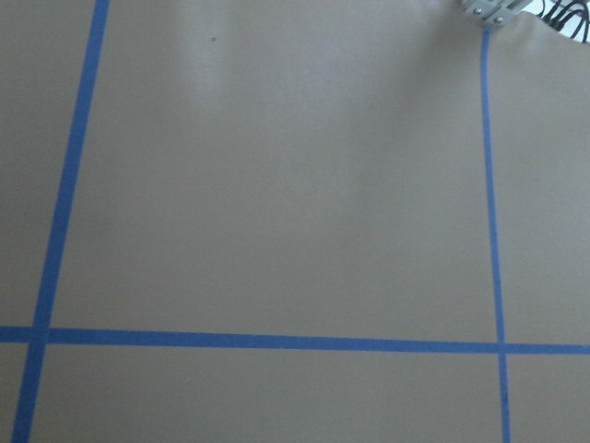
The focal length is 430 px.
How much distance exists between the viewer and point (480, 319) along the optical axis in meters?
0.418

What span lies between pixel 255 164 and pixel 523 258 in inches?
12.04

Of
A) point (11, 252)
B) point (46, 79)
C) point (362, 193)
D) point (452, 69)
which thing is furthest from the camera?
point (452, 69)

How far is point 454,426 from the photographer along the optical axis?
1.255ft

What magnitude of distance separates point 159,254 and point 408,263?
0.223 m

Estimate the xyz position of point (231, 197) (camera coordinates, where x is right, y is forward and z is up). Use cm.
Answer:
(-5.1, 34.6, 2.1)

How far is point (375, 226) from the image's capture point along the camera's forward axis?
39.3 cm

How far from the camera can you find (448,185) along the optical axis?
1.434 ft

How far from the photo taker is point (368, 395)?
35.7 centimetres

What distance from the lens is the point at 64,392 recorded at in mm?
276

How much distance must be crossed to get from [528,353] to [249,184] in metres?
0.330

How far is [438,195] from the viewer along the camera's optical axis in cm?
42.9

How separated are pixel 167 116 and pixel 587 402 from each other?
20.01 inches

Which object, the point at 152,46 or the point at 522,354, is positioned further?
the point at 522,354

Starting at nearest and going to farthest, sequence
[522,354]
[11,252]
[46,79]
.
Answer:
[11,252]
[46,79]
[522,354]

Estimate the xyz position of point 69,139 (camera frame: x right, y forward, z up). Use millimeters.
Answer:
(-163, 308, 60)

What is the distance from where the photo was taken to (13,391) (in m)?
0.265

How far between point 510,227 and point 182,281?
346 millimetres

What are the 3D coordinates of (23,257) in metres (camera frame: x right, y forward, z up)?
(-0.180, 0.282, -0.023)

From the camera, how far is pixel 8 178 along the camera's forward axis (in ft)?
0.946

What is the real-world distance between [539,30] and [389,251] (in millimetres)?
385

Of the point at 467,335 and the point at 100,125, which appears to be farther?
the point at 467,335

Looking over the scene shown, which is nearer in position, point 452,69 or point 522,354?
point 522,354
